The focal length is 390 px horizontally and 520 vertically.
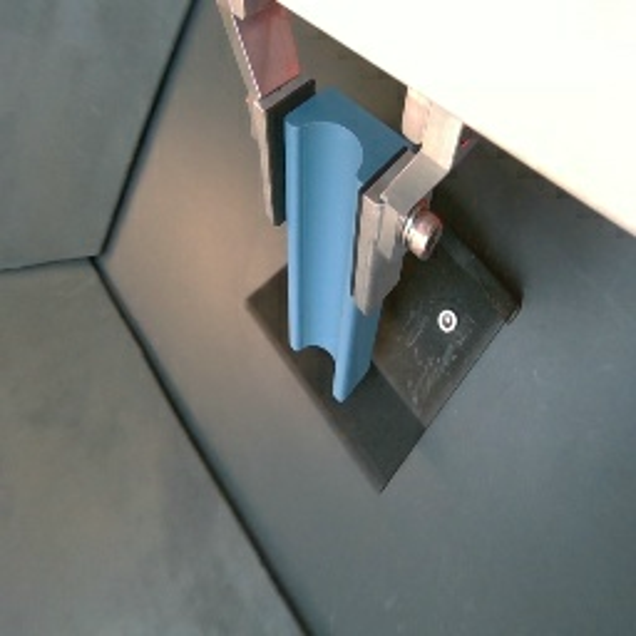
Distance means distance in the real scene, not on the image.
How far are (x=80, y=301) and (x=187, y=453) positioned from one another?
0.512ft

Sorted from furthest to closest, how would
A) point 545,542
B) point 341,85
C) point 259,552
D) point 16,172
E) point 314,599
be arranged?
point 16,172 > point 259,552 > point 314,599 > point 341,85 > point 545,542

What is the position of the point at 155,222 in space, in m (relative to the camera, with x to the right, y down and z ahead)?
(-0.136, -0.063, 0.338)

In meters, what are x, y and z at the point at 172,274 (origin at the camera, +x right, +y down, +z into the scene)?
(-0.118, -0.028, 0.332)

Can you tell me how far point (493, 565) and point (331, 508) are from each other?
4.05 inches

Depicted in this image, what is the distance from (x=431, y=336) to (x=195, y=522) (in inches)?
8.16

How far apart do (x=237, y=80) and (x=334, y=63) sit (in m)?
0.08

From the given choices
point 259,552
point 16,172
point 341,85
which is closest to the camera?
point 341,85

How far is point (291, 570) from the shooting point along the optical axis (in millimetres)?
289

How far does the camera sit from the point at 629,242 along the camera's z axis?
182 millimetres

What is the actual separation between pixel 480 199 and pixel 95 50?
298mm

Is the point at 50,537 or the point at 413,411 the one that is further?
the point at 50,537

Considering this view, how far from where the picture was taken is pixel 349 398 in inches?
9.04

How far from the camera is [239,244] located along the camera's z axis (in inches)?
11.60

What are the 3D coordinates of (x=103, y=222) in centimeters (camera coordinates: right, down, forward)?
(-19.4, -6.7, 35.9)

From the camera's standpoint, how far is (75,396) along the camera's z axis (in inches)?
12.98

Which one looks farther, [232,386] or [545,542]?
[232,386]

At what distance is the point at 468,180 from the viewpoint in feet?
0.71

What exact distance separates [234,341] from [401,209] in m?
0.22

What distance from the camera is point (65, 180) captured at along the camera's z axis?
340mm

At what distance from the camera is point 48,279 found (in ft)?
1.21

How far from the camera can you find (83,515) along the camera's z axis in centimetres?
29.6

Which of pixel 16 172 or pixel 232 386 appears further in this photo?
pixel 16 172
